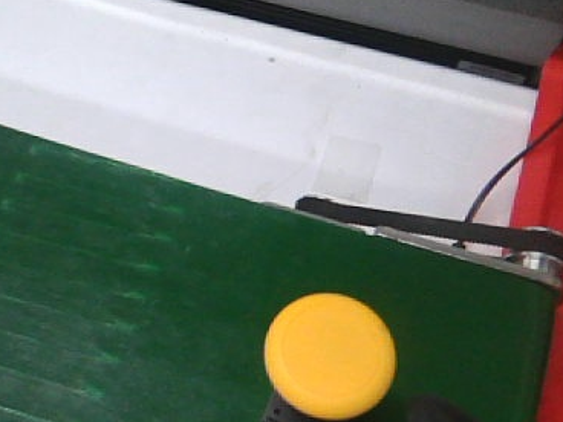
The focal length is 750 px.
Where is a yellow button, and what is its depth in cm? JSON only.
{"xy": [329, 352], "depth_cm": 23.4}
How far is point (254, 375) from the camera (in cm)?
29.6
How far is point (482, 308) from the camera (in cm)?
30.2
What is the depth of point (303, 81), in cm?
44.8
